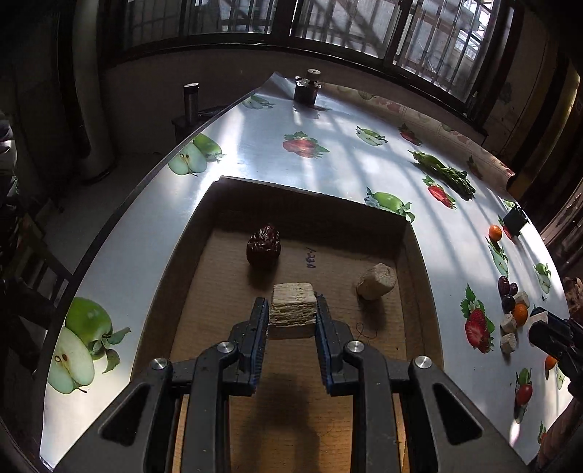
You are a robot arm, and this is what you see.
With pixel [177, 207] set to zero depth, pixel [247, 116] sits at 6.1in.
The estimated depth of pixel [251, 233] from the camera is 8.2in.
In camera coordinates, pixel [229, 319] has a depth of 6.2in.
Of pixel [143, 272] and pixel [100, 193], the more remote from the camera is pixel [100, 193].
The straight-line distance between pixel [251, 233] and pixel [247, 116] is 11.0in.
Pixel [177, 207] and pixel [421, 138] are 24.8in apart.
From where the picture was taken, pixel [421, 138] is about 19.8in away.
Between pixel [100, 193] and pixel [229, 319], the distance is 65.1in.
